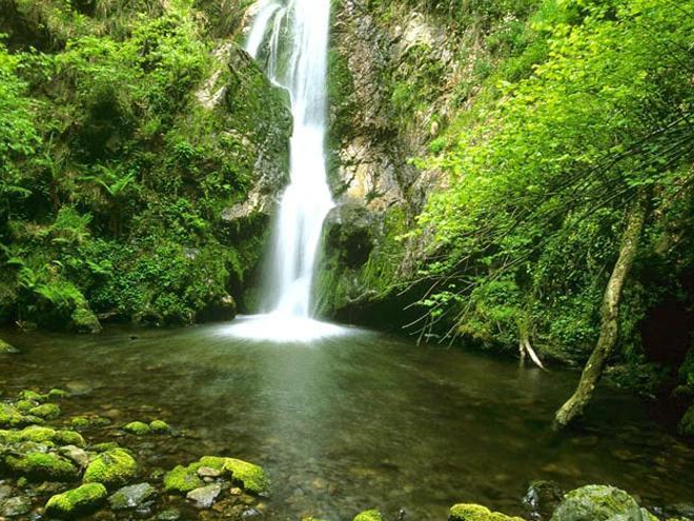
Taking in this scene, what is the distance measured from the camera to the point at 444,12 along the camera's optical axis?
1434 centimetres

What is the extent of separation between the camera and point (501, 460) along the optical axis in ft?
15.2

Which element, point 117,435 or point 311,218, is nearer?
point 117,435

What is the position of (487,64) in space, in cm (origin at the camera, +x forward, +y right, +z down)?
(1213, 368, -521)

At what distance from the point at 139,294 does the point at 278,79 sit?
1128cm

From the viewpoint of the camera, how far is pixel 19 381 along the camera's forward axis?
5527 millimetres

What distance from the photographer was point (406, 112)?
14.1 meters

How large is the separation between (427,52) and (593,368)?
11855 mm

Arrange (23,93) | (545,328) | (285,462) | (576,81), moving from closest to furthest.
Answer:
(285,462) → (576,81) → (545,328) → (23,93)

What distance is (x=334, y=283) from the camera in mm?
12500

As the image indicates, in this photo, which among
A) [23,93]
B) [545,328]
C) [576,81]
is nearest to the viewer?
[576,81]

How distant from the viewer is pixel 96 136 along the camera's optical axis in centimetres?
1181

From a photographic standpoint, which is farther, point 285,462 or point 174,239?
point 174,239

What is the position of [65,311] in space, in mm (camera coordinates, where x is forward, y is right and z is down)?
(8986, -6120, 1097)

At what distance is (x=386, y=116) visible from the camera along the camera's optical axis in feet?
49.4

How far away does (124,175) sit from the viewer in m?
11.9

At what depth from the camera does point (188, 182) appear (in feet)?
41.1

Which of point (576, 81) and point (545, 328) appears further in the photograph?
point (545, 328)

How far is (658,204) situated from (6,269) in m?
12.0

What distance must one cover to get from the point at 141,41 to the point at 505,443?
15.0 meters

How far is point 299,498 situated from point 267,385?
3080 millimetres

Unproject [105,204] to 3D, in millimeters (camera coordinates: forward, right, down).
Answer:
(11254, -6520, -1504)

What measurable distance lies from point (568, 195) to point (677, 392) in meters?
4.01
